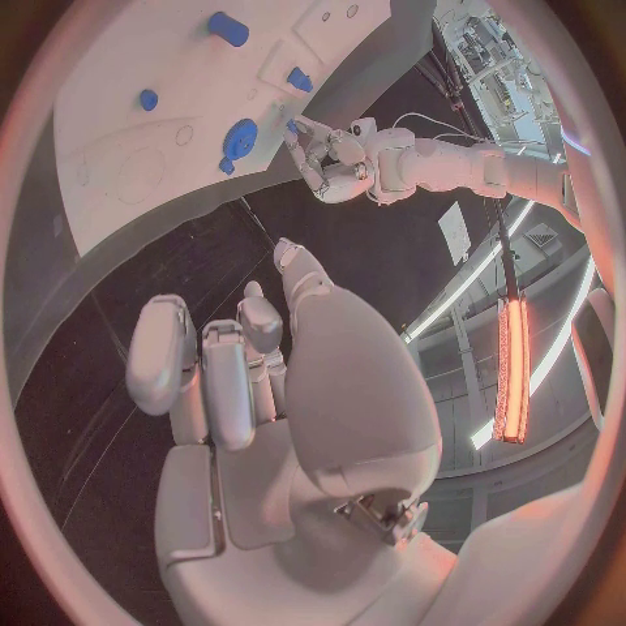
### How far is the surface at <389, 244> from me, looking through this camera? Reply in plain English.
Looks like 96.7 cm.

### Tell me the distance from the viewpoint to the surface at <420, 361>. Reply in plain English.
265.6 cm or so.

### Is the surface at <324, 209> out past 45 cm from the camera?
Yes.

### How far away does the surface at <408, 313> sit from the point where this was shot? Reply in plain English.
It's about 107.4 cm away.

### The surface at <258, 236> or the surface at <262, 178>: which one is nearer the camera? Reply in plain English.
The closer one is the surface at <262, 178>.

